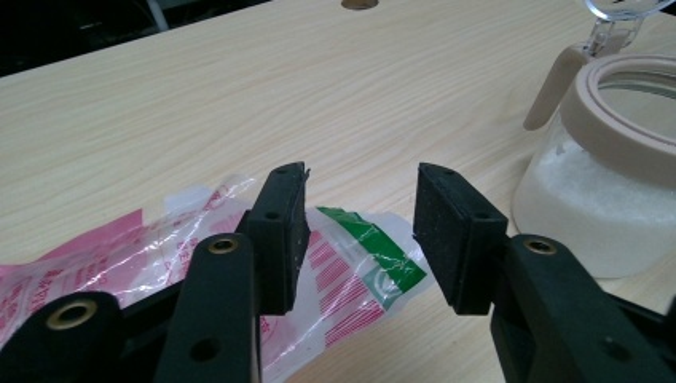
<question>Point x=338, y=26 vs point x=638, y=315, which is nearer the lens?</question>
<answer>point x=638, y=315</answer>
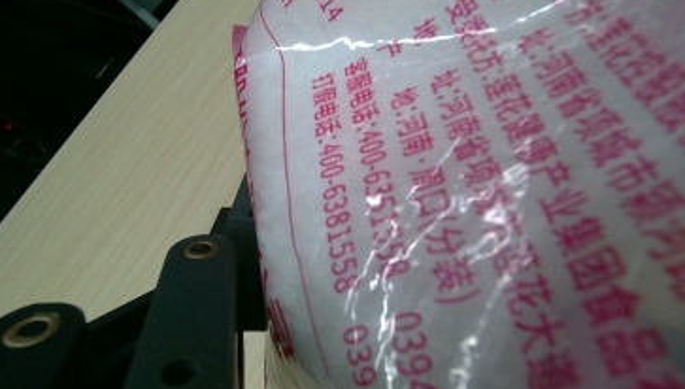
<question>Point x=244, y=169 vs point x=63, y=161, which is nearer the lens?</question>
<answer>point x=244, y=169</answer>
